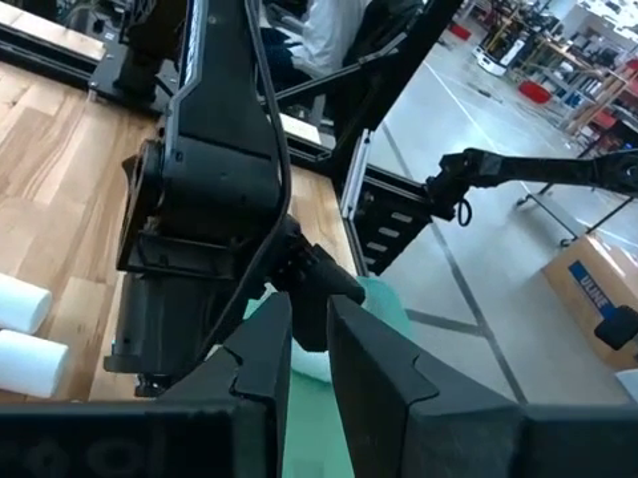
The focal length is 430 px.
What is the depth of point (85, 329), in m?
0.384
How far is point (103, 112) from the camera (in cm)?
62.4
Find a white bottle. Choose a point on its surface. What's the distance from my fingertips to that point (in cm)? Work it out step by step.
Where the fingertips would meet: pixel (313, 318), depth: about 11.0 cm
White bottle: pixel (15, 363), depth: about 30.7 cm
Forward = object depth - fingertip depth = 30.7 - 11.0 = 19.7 cm
Right of the fingertips: about -19.6 cm
Down from the fingertips: about 6.8 cm
Straight-line distance = sqrt(forward^2 + right^2 + down^2) = sqrt(19.7^2 + (-19.6)^2 + 6.8^2) = 28.6 cm
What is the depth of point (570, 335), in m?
2.546
